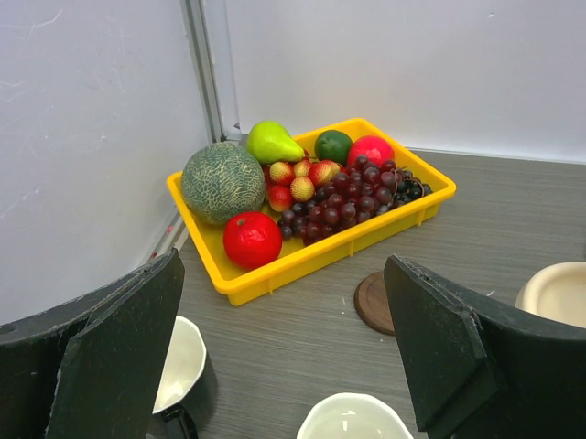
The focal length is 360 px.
How far across, left or right, is the dark mug from the jaws?
8.3 cm to the left
I need to center on the netted green melon. Shift left or right?
left
Which is closer to the end-of-arm tool, the pear or the yellow bin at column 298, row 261?
the yellow bin
How far does the hand need to go straight ahead to be even with the netted green melon?
26.1 cm
